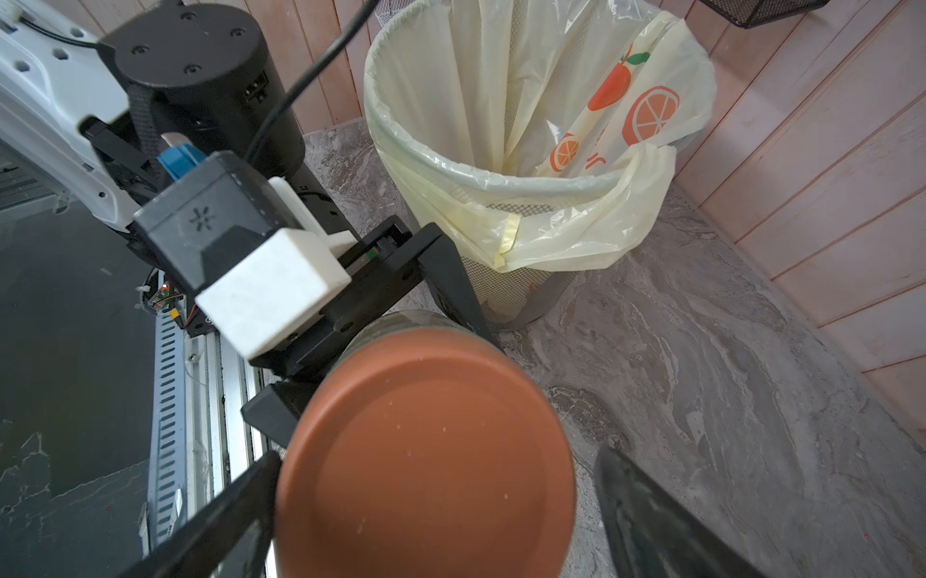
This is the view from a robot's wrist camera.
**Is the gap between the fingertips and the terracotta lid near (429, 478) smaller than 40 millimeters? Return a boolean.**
True

